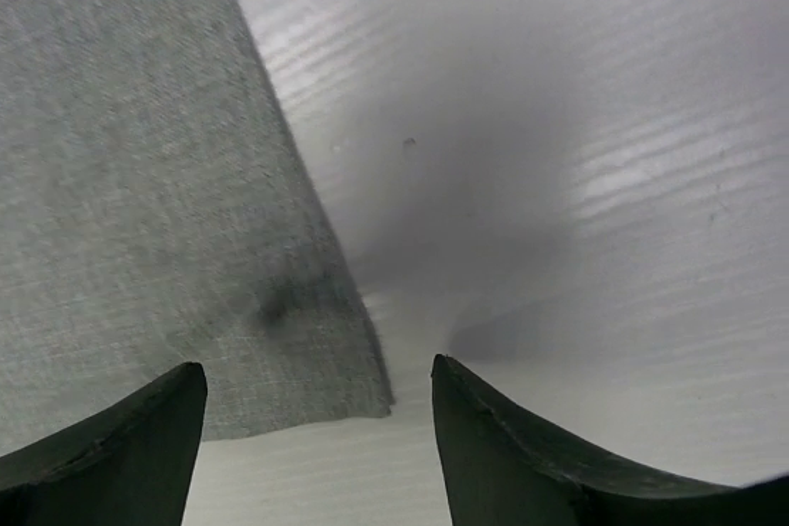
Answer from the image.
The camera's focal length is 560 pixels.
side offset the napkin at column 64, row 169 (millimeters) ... left: 72
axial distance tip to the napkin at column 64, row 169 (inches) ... 2.0
